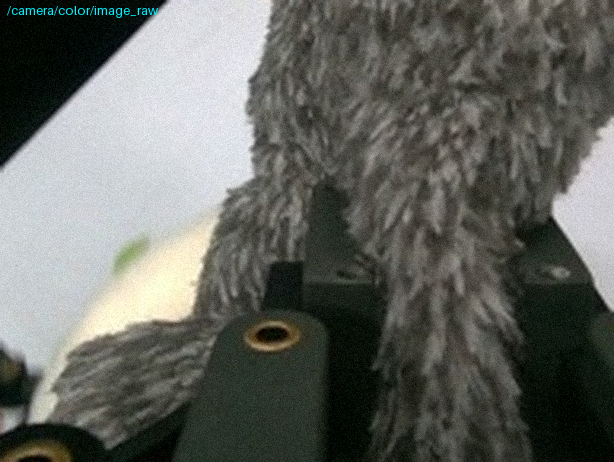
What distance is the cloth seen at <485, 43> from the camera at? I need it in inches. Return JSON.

{"value_in": 3.0}

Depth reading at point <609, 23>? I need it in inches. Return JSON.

{"value_in": 3.0}

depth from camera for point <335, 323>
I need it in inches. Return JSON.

{"value_in": 3.1}

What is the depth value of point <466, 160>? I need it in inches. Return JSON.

{"value_in": 3.1}

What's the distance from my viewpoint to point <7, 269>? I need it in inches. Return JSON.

{"value_in": 18.2}

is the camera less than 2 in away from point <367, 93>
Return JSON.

{"value": false}

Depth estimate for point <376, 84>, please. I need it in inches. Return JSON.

{"value_in": 3.3}

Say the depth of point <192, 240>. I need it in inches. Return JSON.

{"value_in": 16.0}

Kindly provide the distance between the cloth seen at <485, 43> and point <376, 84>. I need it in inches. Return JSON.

{"value_in": 0.6}

